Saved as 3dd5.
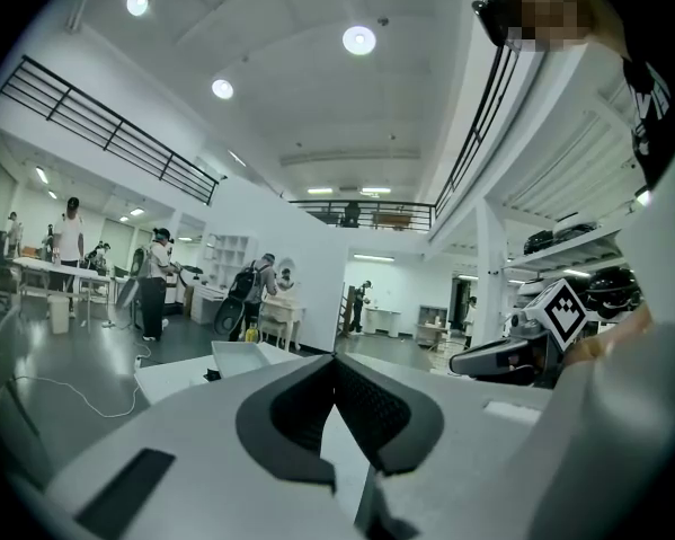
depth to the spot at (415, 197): 22 ft
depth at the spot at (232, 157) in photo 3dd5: 17 ft
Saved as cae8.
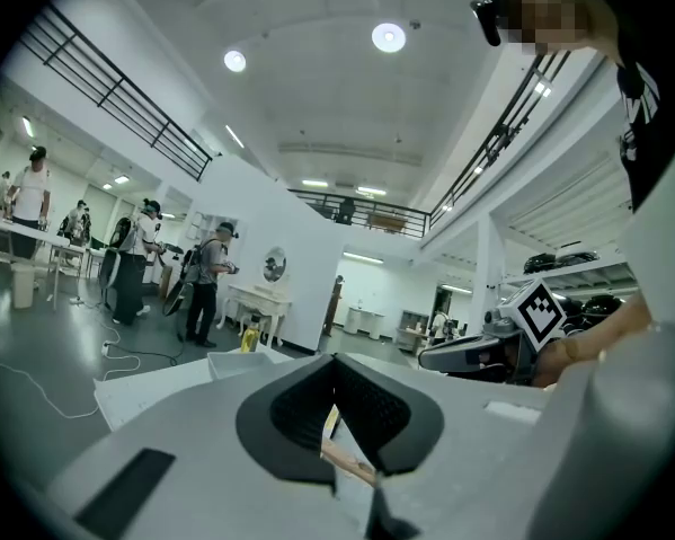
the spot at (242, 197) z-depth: 10 ft
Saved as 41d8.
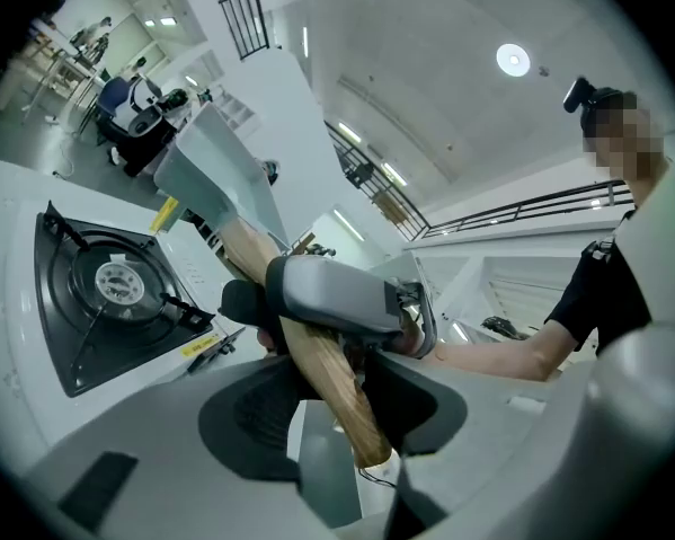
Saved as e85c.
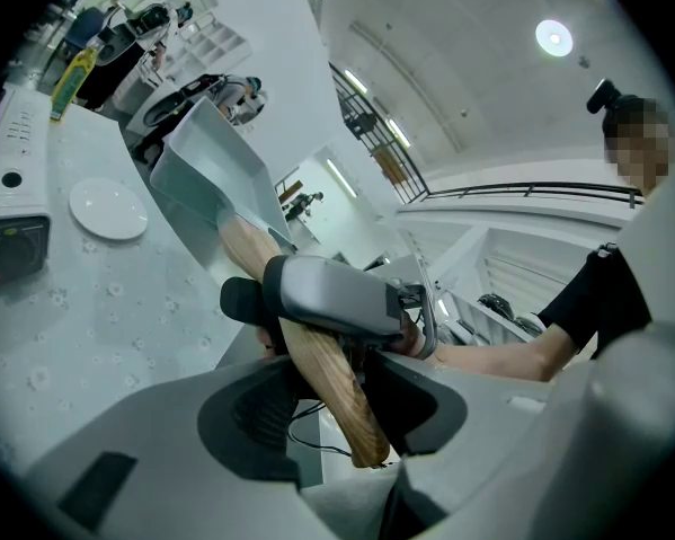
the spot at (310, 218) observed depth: 15 ft
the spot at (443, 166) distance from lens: 15 ft
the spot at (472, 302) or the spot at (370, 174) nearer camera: the spot at (472, 302)
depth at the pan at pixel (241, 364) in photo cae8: 1 ft
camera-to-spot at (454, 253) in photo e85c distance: 5 ft
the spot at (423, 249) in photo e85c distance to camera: 13 ft
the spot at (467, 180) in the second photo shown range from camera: 8 ft
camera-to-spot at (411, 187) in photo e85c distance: 12 ft
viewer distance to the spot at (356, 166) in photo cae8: 20 ft
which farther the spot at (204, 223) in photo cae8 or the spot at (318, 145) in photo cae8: the spot at (318, 145) in photo cae8
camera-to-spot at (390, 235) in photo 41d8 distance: 13 ft
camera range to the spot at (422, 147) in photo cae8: 14 ft
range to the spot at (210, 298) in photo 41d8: 1 ft
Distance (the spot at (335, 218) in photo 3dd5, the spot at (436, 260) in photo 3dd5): 11 ft
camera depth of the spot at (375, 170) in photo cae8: 20 ft
